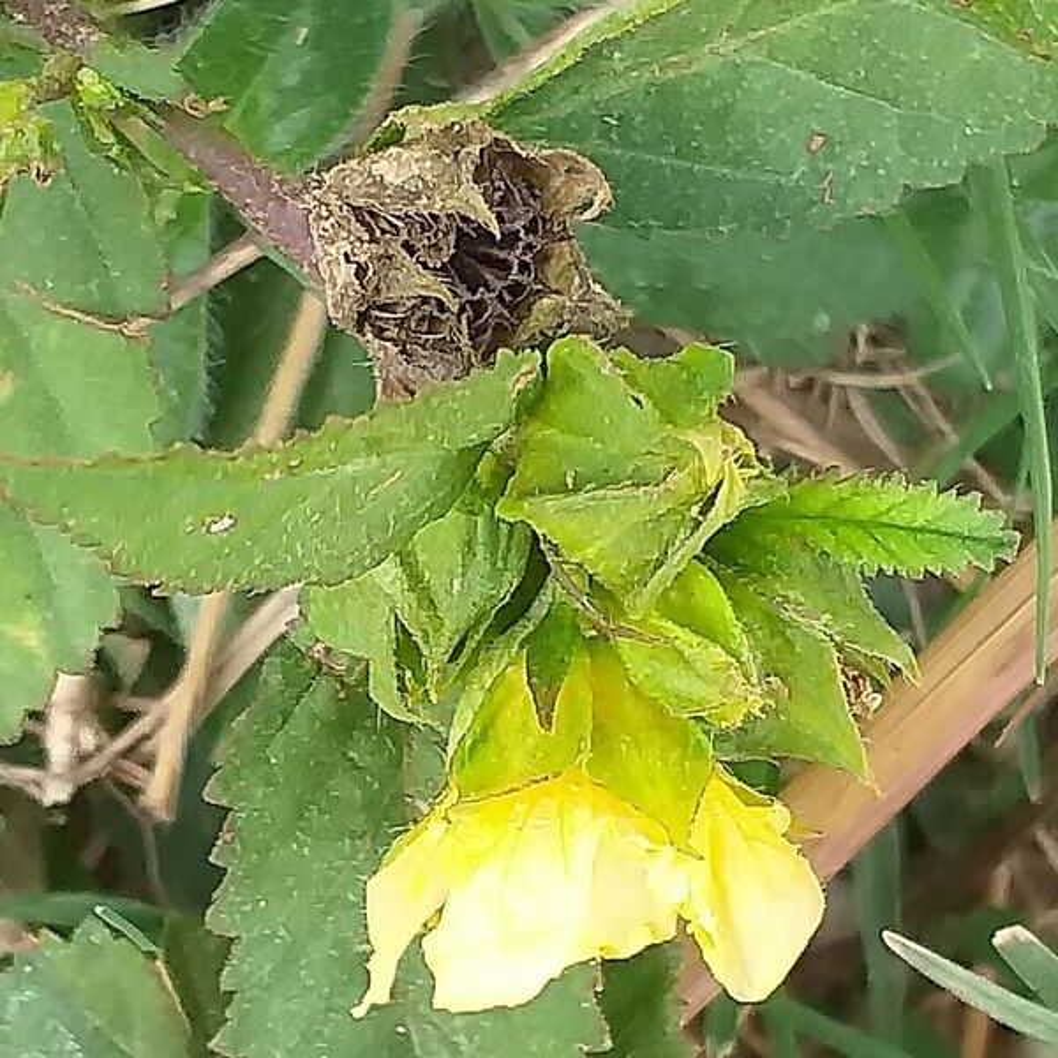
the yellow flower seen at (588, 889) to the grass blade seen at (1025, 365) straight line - 3.7 centimeters
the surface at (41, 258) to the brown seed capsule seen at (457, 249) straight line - 2.4 centimeters
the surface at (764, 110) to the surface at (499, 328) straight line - 1.6 centimeters
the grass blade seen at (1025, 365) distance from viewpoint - 11.1 centimeters
